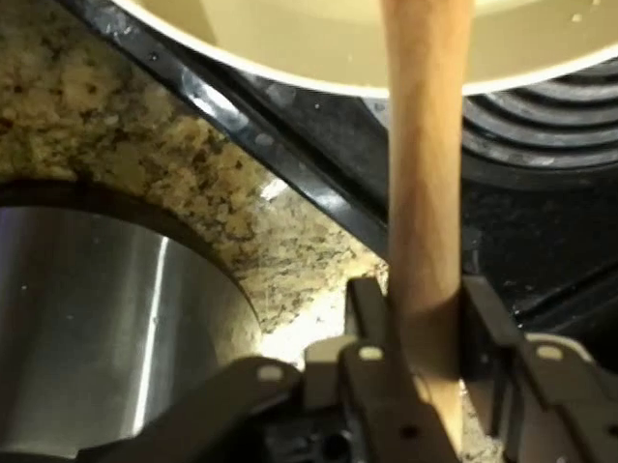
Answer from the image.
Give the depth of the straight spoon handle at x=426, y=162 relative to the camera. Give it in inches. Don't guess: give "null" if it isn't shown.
The estimated depth of the straight spoon handle at x=426, y=162 from the camera is 6.2 inches.

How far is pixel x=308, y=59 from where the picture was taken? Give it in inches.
Along the camera's viewing axis, pixel x=308, y=59 is 9.1 inches out.

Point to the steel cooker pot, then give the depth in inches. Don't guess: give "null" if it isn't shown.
x=59, y=326, 12.1 inches

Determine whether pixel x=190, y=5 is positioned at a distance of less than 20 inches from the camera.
Yes.

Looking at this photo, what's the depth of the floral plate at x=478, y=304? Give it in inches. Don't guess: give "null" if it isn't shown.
null

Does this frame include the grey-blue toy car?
No.

